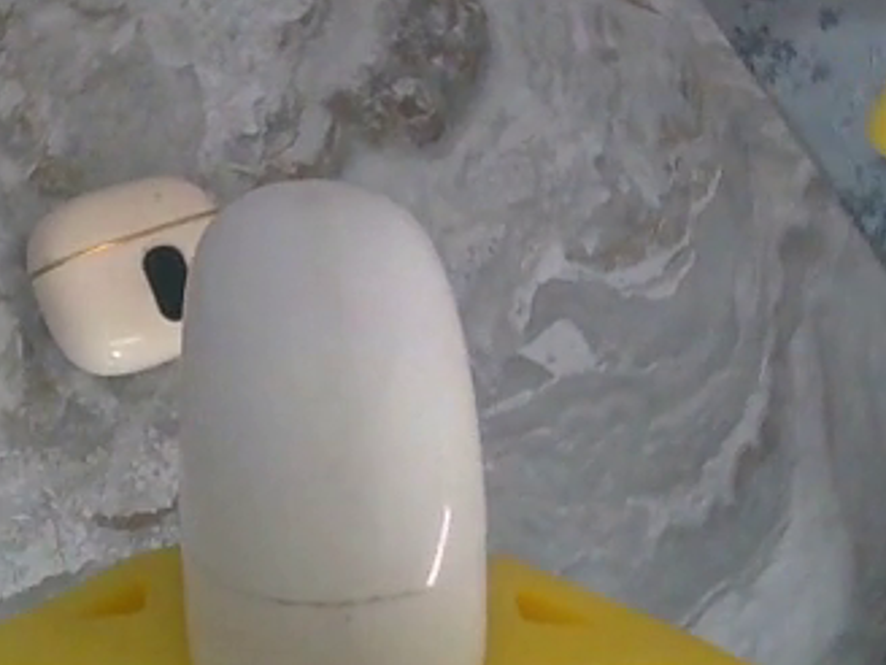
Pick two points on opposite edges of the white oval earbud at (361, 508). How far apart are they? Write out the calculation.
Actual span: about 1.8 cm
Edge pixels: (182, 508), (484, 508)
Span in the image = 484 - 182 = 302 px
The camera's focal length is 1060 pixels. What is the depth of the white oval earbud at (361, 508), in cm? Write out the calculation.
Distance = focal length * actual span / span in the image = 1060 * 1.8 / 302 = 6.3 cm
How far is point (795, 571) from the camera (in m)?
0.411
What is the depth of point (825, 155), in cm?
58.6
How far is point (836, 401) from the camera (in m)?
0.468
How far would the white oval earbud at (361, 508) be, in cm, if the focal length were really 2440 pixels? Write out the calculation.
Distance = focal length * actual span / span in the image = 2440 * 1.8 / 302 = 14.5 cm
